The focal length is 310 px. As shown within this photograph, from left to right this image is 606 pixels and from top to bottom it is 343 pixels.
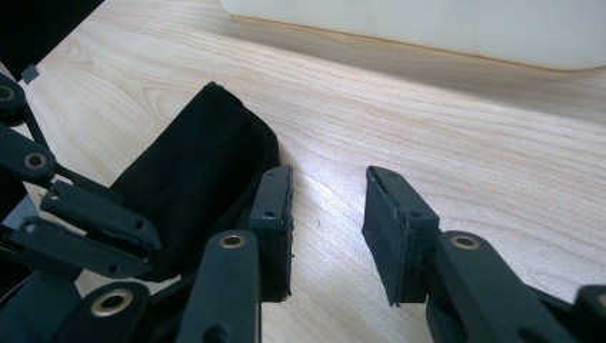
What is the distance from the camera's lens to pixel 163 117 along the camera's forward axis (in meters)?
0.237

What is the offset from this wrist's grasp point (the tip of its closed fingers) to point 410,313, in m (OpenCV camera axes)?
(0.030, 0.043, -0.001)

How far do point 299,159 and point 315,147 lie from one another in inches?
0.41

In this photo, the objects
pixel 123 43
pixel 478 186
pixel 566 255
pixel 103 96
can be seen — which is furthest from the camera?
pixel 123 43

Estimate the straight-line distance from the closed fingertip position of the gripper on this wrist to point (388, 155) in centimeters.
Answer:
5.0

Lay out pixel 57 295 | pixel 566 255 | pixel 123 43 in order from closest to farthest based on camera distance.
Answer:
pixel 566 255 → pixel 57 295 → pixel 123 43

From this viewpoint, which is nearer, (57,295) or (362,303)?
(362,303)

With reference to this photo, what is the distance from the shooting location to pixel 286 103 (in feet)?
0.627

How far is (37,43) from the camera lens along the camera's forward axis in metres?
0.456

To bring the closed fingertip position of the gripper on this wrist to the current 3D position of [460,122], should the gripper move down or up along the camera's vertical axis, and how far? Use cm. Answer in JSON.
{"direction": "up", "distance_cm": 3.1}

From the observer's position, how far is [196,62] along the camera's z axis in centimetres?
26.0

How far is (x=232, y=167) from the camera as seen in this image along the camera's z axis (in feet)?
0.438

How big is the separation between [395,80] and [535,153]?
7.5 cm

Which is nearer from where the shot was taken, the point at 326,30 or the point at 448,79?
the point at 448,79

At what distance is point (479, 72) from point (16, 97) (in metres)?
0.187

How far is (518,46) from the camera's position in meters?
0.134

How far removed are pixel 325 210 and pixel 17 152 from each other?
11.5cm

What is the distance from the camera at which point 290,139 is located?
175mm

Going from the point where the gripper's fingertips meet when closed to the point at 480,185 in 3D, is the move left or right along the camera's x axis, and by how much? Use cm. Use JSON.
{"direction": "right", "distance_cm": 6.3}

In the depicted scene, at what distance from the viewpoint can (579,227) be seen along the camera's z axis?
0.105 metres

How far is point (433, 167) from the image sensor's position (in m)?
0.135

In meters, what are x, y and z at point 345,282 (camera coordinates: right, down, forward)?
(0.018, 0.045, 0.125)

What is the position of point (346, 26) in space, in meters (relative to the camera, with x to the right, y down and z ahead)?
(0.028, -0.090, 0.190)

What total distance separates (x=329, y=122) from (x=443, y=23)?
72 mm

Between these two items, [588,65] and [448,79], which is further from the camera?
[448,79]

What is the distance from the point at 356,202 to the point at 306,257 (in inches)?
1.32

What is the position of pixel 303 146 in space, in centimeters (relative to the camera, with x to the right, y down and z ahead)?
(0.1, -1.4, 16.9)
